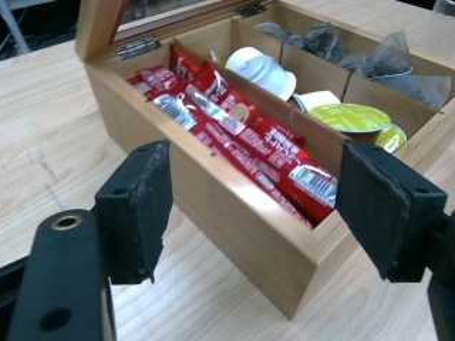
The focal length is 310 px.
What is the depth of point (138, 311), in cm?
18.4
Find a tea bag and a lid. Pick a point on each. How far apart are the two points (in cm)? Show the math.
Tea bag: pixel (388, 61), depth ≈ 24.8 cm
Lid: pixel (107, 29), depth ≈ 23.3 cm
Offset in the image plane ≈ 22.2 cm
Depth offset = 24.8 - 23.3 = 1.5 cm
Straight-line distance = √(offset in the image plane² + depth offset²) = √(22.2² + 1.5²) = 22.3 cm
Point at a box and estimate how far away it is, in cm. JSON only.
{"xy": [287, 256], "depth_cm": 14.5}
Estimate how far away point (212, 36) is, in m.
0.299
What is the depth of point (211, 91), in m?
0.225
